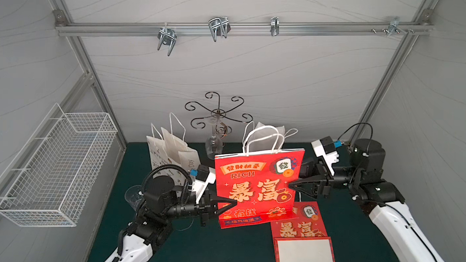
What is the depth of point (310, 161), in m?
0.63
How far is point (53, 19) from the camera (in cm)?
77.4
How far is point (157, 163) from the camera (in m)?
0.96
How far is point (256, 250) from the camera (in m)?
0.88
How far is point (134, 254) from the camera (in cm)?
49.9
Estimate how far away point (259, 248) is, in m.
0.89
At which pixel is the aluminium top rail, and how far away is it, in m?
(62, 29), 0.783 m
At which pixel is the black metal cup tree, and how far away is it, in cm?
(218, 115), 88.9 cm
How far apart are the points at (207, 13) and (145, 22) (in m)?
0.22
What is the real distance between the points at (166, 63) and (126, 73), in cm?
17.7
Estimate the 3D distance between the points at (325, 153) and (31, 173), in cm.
76.2
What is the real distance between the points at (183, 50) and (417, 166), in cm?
93.3
